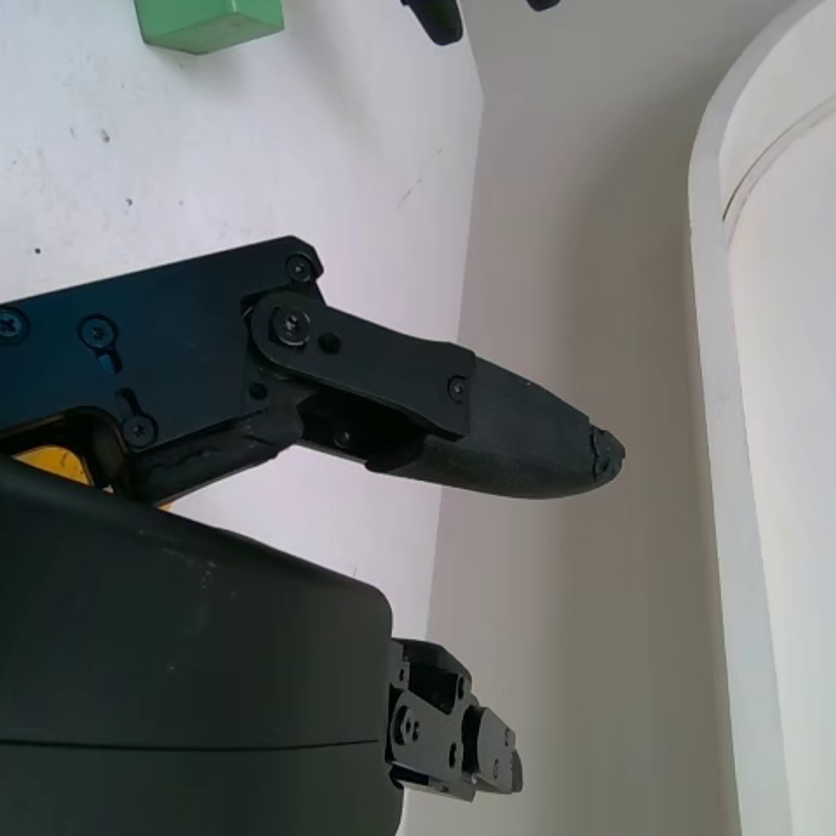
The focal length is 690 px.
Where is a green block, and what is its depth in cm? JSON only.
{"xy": [197, 26], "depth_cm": 27.6}
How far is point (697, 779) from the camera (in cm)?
56.5
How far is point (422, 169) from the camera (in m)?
0.664
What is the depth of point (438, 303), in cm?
71.8
